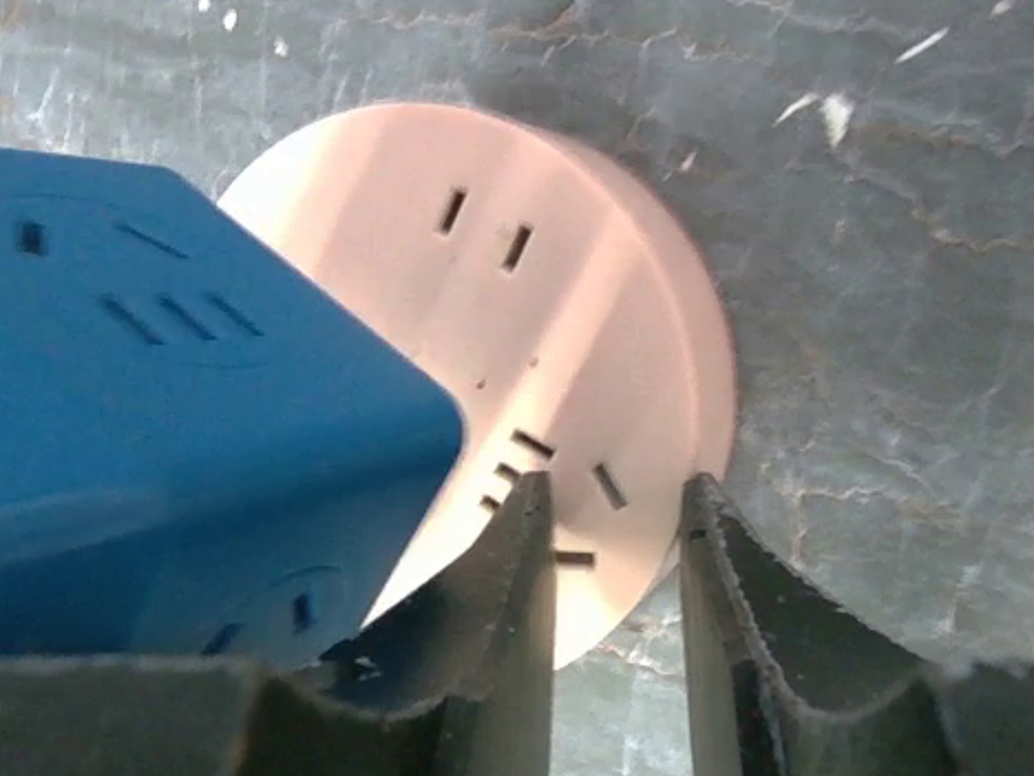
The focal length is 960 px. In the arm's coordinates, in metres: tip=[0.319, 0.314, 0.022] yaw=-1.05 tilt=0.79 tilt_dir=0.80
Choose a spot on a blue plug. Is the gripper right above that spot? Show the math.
Blue plug: at (34, 403)
Spot straight below the gripper: (623, 490)
Offset right in the picture ≈ -0.022 m
Offset up in the picture ≈ 0.025 m
Picture right, in the arm's axes = (cos(yaw), sin(yaw)) = (cos(-1.05), sin(-1.05)) = (0.498, -0.867)
Picture up, in the arm's axes = (-sin(yaw), cos(yaw)) = (0.867, 0.498)
Move = offset right × picture right + offset up × picture up = -0.022 × (0.498, -0.867) + 0.025 × (0.867, 0.498) = (0.011, 0.032) m
Target = tip + move = (0.319, 0.314) + (0.011, 0.032) = (0.330, 0.346) m
Length of the move = √(0.011² + 0.032²) = 0.034 m
Lined up (within 0.02 m)? 0.034 ≥ 0.02, so no
